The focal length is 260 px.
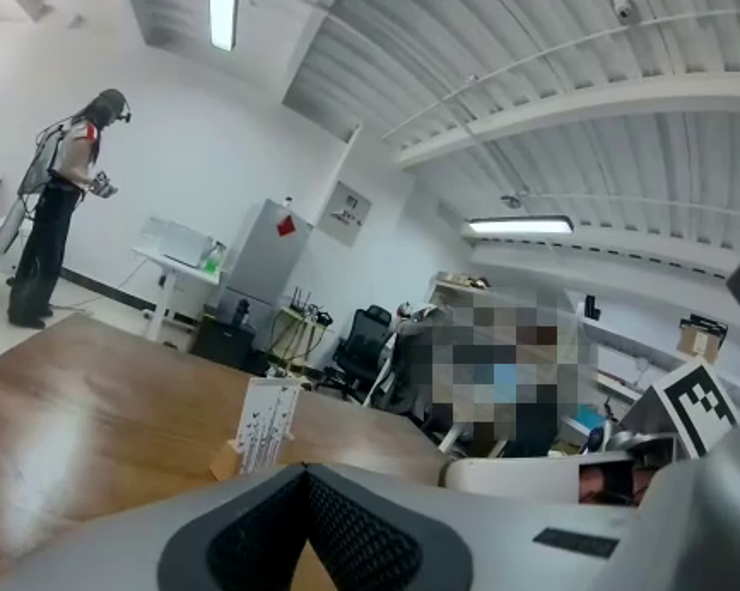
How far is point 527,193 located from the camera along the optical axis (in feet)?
8.946

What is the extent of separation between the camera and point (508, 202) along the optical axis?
238.8 cm

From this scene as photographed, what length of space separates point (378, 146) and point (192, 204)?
2218 mm

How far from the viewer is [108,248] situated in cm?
175.6

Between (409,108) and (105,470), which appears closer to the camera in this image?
(105,470)

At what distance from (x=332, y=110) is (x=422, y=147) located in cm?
112.4

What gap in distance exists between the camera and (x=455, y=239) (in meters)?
4.106

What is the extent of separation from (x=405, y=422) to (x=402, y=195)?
2.982m

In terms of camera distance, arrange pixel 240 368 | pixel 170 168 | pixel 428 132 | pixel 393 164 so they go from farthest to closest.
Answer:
pixel 393 164 > pixel 428 132 > pixel 170 168 > pixel 240 368

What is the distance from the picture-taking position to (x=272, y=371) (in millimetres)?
1991

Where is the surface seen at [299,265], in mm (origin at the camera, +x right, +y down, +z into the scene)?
(-732, -330, 2679)

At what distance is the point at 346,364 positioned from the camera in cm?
273.2

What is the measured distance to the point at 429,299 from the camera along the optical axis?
3932 mm

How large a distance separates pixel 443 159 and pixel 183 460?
11.368 feet

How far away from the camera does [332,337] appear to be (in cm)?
300.6

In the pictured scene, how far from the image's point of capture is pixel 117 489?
131 millimetres

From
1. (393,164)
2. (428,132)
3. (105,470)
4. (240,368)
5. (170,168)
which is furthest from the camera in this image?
(393,164)

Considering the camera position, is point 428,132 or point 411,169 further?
point 411,169

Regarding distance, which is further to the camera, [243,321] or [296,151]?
[296,151]

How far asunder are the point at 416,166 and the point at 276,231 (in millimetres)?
2154

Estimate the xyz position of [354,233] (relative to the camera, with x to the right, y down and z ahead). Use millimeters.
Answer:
(-164, -718, 2973)

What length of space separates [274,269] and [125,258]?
1.575 metres

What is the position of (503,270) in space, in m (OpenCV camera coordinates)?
(2.083, -0.414, 4.009)
